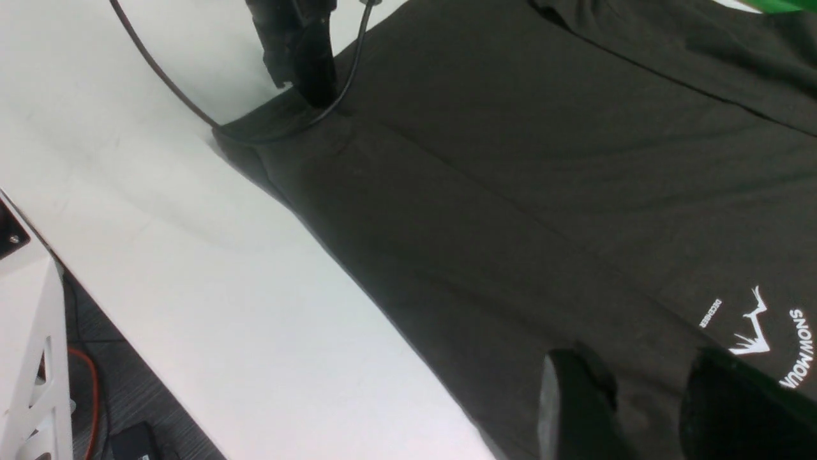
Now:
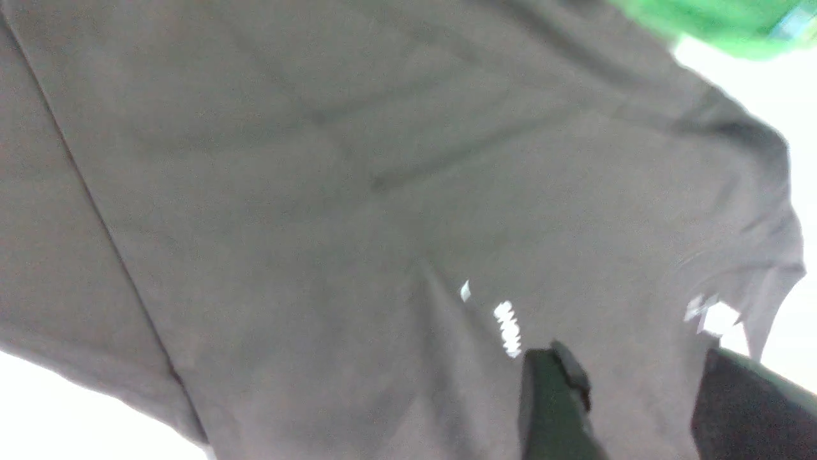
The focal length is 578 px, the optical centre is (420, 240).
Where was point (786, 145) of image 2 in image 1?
out of view
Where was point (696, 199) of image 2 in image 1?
out of view
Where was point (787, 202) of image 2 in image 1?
out of view
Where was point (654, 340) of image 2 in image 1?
out of view
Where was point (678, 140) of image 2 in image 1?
out of view
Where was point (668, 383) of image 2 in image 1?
out of view
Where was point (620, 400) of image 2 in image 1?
out of view
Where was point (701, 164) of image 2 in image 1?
out of view
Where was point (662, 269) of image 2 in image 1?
out of view
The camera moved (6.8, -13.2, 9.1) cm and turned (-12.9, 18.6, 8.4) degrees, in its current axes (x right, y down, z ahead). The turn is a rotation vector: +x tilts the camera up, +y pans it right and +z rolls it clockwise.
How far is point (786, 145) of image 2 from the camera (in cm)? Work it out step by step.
In image 1: out of view, so can't triangulate
Depth ≈ 51.8 cm
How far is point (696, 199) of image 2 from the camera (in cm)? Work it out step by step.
In image 1: out of view, so can't triangulate
Depth ≈ 48.2 cm
